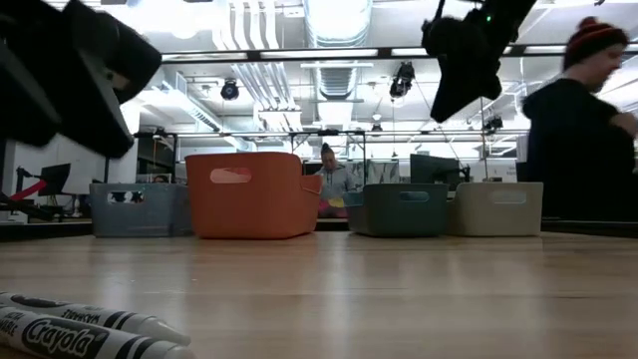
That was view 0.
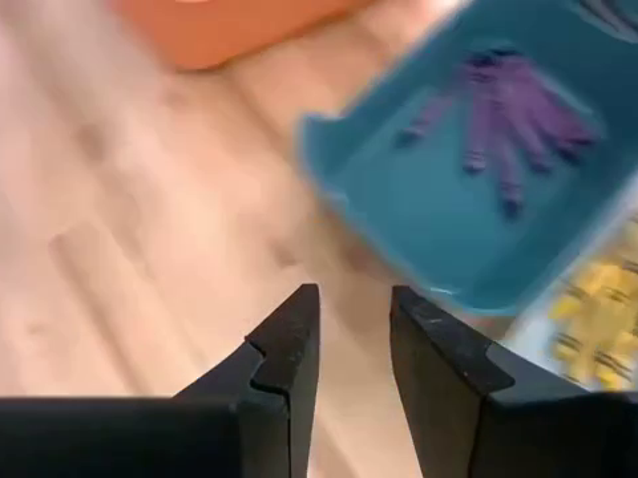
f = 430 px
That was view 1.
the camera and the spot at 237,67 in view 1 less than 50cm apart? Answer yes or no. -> yes
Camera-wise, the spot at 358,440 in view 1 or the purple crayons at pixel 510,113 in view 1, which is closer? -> spot at 358,440 in view 1
